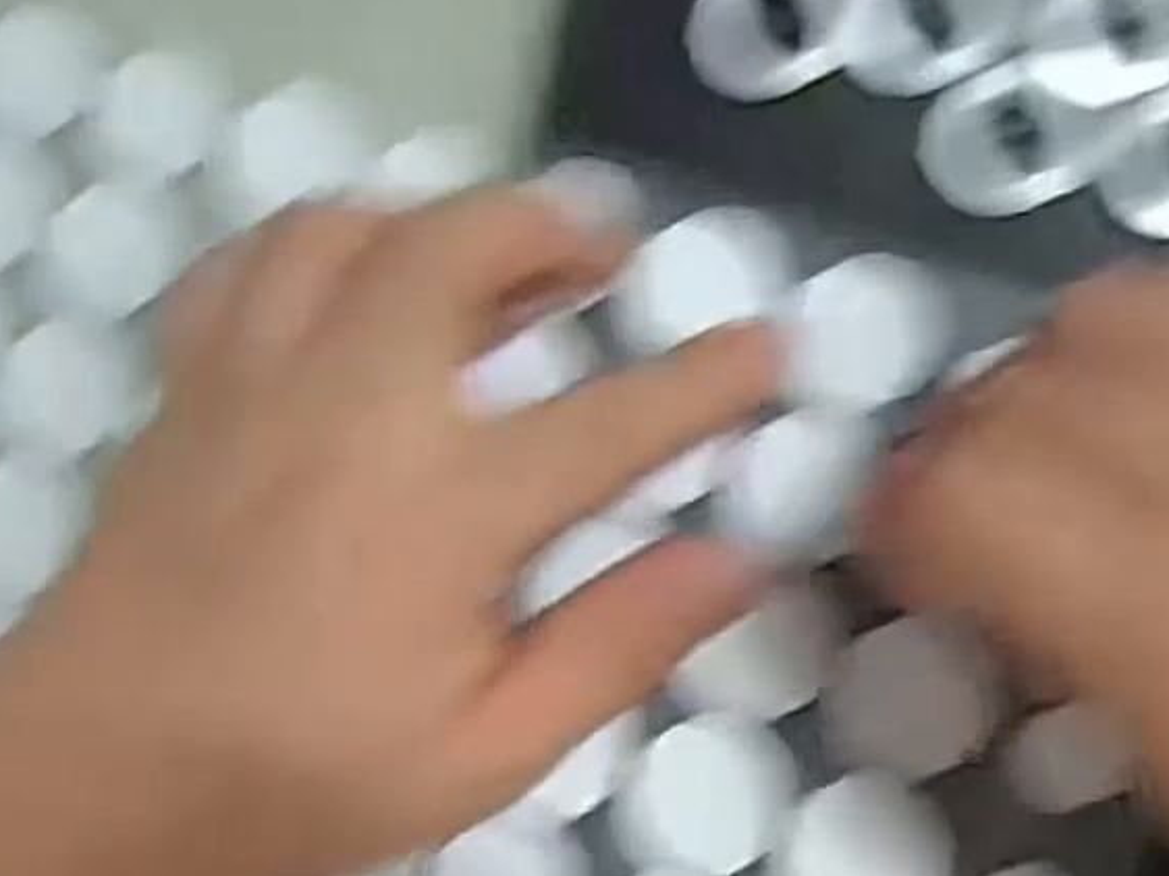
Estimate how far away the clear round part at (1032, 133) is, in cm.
27.2
